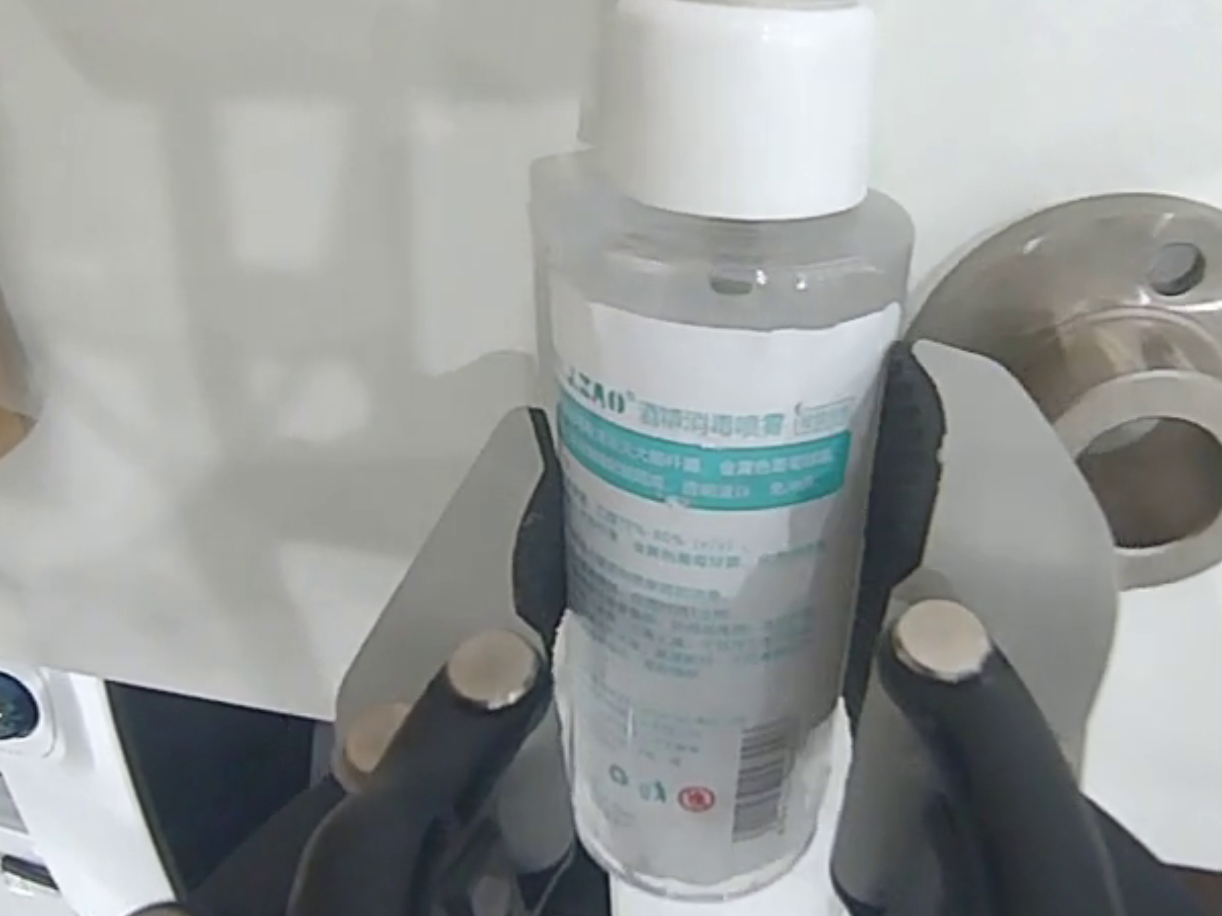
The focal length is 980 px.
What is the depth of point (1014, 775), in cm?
7.3
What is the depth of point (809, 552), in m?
0.105
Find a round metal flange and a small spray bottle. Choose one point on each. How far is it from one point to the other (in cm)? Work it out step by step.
Round metal flange: pixel (1174, 347), depth ≈ 11.1 cm
Small spray bottle: pixel (724, 266), depth ≈ 9.0 cm
Difference across the image ≈ 5.3 cm
Depth difference = 11.1 − 9.0 = 2.1 cm
Distance = √(difference across the image² + depth difference²) = √(5.3² + 2.1²) = 5.7 cm
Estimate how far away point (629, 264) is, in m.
0.090
